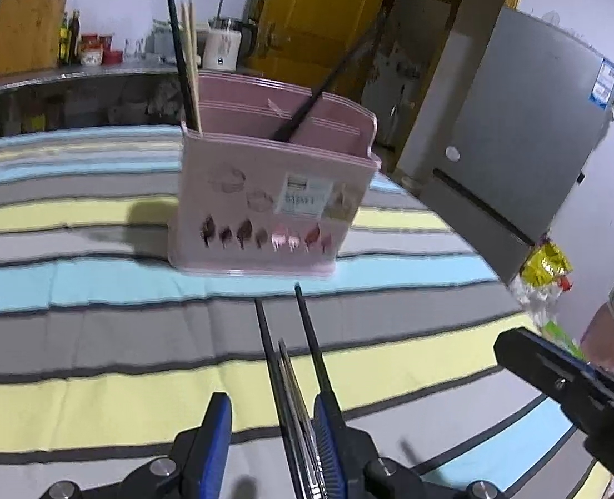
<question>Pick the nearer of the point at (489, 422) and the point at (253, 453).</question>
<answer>Should be the point at (253, 453).</answer>
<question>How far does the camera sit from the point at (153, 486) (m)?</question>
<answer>Approximately 0.058 m.</answer>
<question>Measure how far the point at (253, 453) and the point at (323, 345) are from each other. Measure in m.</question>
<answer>Roughly 0.096 m.</answer>
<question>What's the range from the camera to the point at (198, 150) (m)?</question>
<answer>That's 0.203 m.</answer>
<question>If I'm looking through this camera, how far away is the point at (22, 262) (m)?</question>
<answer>Roughly 0.200 m.</answer>
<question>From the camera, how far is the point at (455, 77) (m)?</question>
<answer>Approximately 2.528 m.</answer>
